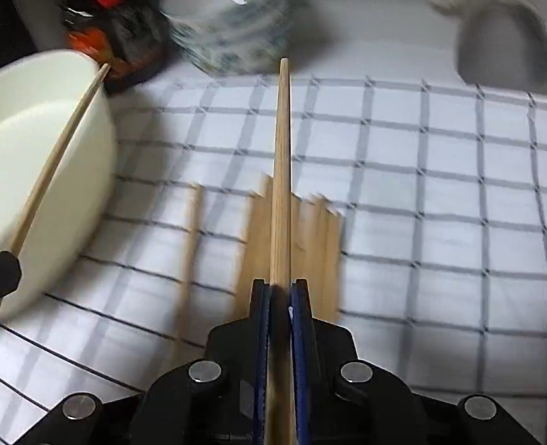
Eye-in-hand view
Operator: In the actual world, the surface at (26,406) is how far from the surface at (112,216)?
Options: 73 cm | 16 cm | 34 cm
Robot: 16 cm
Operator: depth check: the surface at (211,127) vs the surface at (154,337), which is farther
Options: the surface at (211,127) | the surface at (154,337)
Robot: the surface at (211,127)
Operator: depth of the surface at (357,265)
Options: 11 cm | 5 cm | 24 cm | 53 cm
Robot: 24 cm
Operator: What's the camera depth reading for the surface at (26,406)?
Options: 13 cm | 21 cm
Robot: 21 cm
